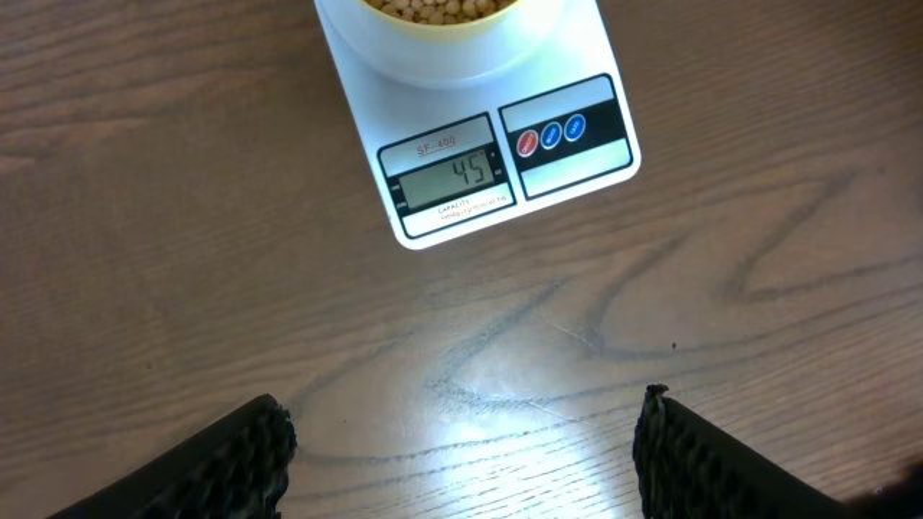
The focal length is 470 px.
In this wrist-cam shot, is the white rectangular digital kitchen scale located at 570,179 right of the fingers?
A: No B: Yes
B
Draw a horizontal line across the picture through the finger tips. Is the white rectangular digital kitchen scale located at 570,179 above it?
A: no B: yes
B
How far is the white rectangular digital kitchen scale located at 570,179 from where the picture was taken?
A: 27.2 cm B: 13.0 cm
A
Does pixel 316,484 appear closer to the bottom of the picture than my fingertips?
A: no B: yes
B
